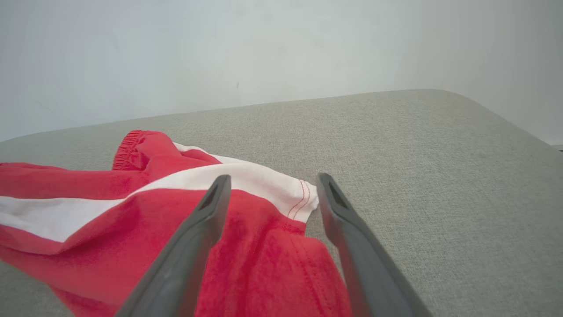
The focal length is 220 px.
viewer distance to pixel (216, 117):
360 mm
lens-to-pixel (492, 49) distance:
463 mm
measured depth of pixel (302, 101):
387 mm
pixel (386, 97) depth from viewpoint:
370 mm
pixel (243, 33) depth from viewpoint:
468 mm
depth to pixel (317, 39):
473 mm
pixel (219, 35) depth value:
470 mm
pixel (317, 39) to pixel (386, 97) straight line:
212 mm
